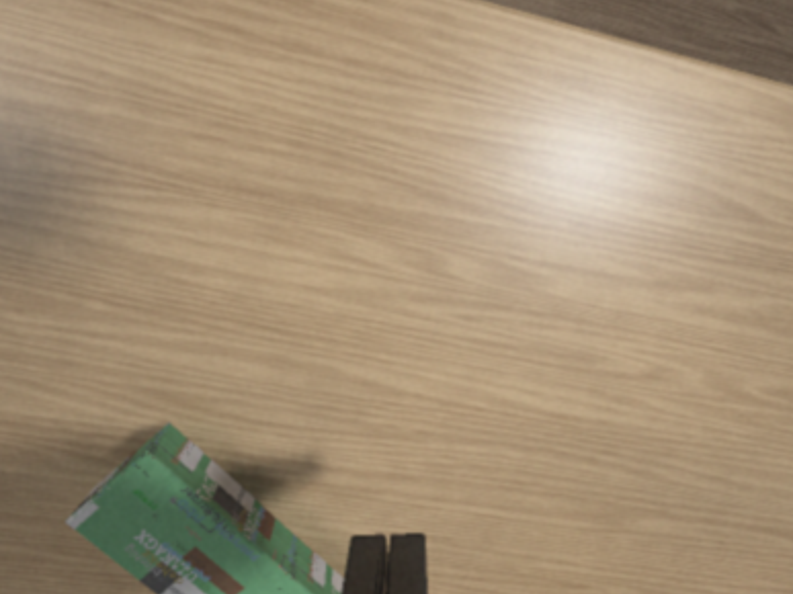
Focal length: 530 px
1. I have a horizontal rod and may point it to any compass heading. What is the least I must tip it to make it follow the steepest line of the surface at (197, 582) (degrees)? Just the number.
0
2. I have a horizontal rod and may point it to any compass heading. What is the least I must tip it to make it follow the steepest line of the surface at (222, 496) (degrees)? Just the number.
90
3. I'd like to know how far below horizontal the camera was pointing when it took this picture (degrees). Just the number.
77
